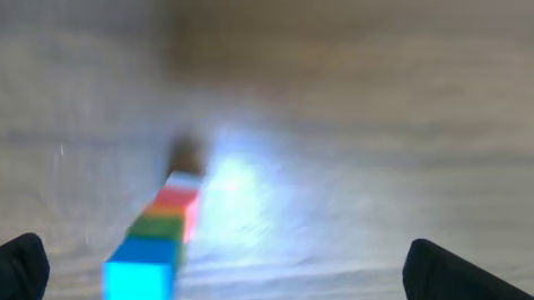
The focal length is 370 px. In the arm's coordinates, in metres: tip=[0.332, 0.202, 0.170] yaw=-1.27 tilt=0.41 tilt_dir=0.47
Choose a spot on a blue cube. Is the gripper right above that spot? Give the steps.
Blue cube: pixel (141, 266)
Where the gripper would land: (244, 164)
Error right in the image: about -0.041 m
Error up in the image: about -0.029 m
Image right, in the arm's axes = (cos(yaw), sin(yaw)) = (cos(-1.27), sin(-1.27)) = (0.296, -0.955)
Image up, in the arm's axes = (-sin(yaw), cos(yaw)) = (0.955, 0.296)
Move = error right * image right + error up * image up = -0.041 * (0.296, -0.955) + (-0.029) * (0.955, 0.296) = (-0.040, 0.031) m
Goal = tip + move = (0.332, 0.202) + (-0.040, 0.031) = (0.292, 0.233) m
Distance to move = sqrt((-0.040)^2 + 0.031^2) = 0.051 m
Lined up (within 0.02 m)? 0.051 >= 0.02, so no
